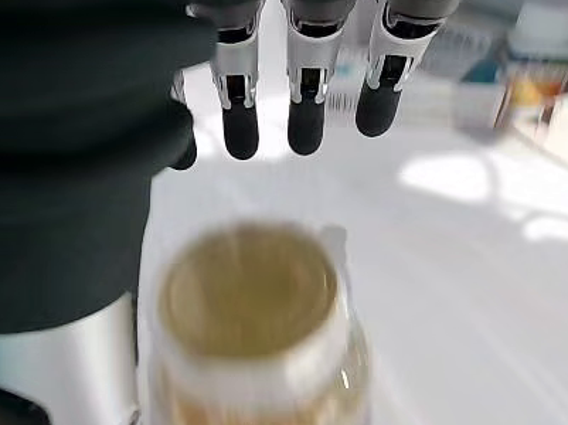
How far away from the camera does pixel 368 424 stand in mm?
152

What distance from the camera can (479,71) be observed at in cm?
29.2

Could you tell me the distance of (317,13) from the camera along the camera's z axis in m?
0.125

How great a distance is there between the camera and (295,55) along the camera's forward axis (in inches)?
5.60

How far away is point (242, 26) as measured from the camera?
12.7cm

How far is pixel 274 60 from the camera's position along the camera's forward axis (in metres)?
0.320

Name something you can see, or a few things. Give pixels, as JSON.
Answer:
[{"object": "small yellow bottle", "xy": [258, 390]}]
